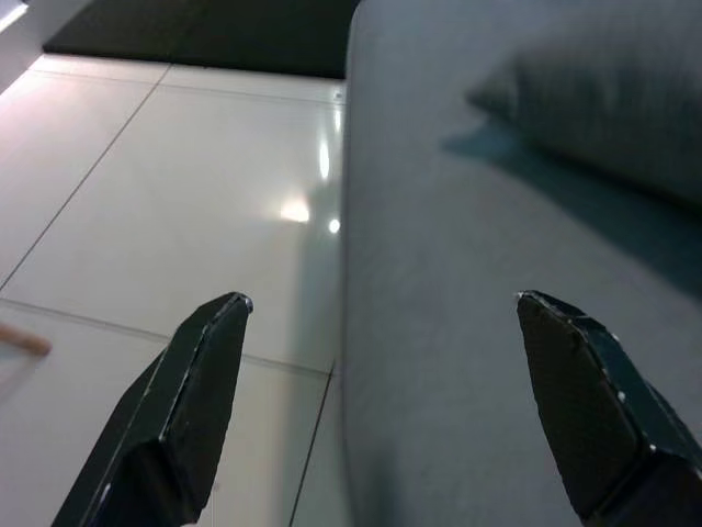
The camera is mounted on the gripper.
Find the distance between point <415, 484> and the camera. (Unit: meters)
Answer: 0.214
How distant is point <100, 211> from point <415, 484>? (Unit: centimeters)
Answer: 81.6
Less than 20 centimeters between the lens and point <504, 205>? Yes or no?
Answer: No
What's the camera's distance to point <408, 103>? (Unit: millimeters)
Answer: 363
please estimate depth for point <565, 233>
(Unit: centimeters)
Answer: 28.1
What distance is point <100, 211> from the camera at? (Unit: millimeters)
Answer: 828
